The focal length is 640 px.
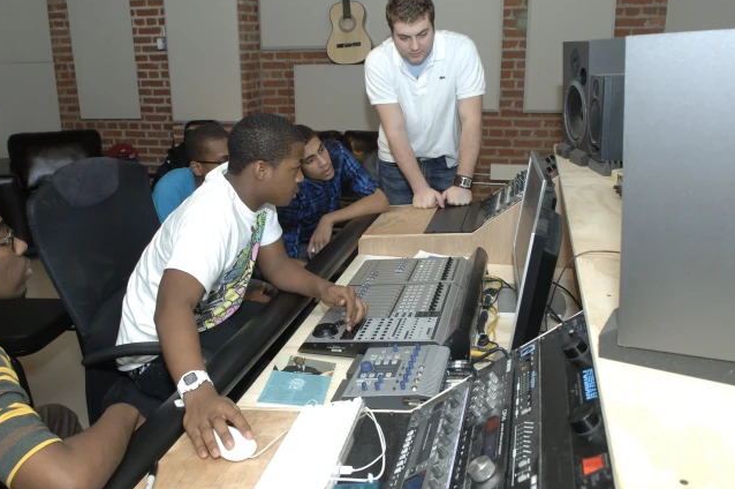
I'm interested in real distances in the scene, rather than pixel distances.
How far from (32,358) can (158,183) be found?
124 cm

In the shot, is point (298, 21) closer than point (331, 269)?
No

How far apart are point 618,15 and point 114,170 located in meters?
3.79

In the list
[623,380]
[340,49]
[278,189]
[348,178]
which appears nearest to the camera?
[623,380]

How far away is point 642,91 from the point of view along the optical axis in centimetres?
70

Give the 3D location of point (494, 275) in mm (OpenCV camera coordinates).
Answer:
(400, 96, 2011)

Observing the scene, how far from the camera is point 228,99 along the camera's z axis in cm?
494

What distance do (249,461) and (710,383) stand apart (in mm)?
707

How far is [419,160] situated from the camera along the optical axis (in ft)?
9.66

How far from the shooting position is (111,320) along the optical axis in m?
1.78

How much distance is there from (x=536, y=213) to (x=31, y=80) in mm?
5334

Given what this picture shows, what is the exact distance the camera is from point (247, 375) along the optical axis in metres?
1.41

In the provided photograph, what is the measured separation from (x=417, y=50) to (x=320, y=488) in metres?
1.96

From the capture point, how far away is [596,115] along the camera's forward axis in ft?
6.92

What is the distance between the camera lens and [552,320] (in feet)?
5.30

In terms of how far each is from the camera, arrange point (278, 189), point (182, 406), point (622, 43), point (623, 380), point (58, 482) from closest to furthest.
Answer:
point (623, 380) → point (58, 482) → point (182, 406) → point (278, 189) → point (622, 43)

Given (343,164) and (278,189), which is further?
(343,164)

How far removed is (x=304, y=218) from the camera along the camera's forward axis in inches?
106

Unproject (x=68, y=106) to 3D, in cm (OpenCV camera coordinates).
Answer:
(-262, -121, 553)

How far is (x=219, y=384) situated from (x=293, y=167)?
25.3 inches

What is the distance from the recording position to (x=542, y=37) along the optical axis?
14.7 ft

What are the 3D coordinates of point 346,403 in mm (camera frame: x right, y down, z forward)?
(-38, 277, 1121)

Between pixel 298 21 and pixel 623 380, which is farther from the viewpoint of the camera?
pixel 298 21
